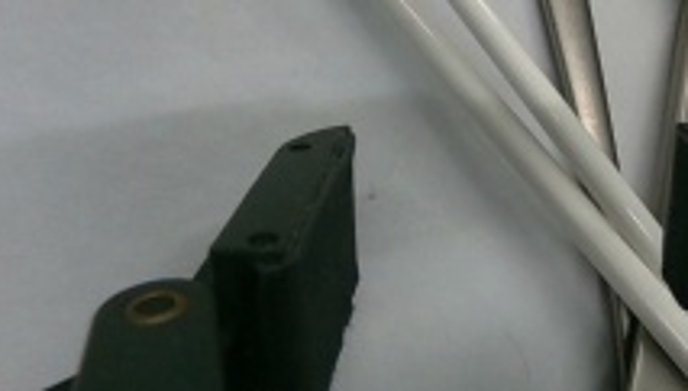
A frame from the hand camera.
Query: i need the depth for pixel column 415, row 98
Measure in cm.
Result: 13.2
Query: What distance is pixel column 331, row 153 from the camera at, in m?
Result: 0.091
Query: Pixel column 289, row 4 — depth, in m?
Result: 0.130
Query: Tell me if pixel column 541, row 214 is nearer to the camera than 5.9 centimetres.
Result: No
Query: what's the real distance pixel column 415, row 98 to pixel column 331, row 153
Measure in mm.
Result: 46
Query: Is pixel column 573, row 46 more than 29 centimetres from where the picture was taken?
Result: No
